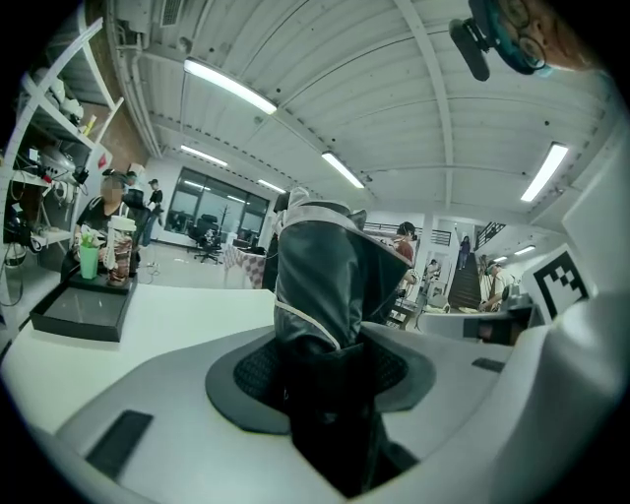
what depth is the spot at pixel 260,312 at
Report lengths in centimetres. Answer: 50.0
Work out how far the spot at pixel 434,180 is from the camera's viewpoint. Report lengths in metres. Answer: 2.258
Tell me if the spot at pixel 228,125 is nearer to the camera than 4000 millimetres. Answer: yes
